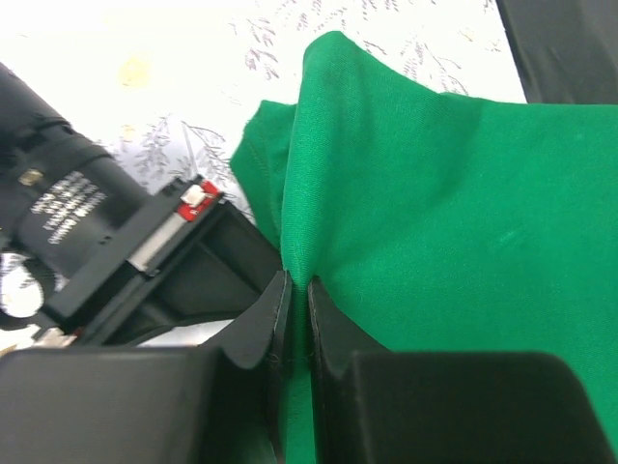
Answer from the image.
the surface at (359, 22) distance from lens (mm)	235
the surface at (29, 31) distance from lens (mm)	274
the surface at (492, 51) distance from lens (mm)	221
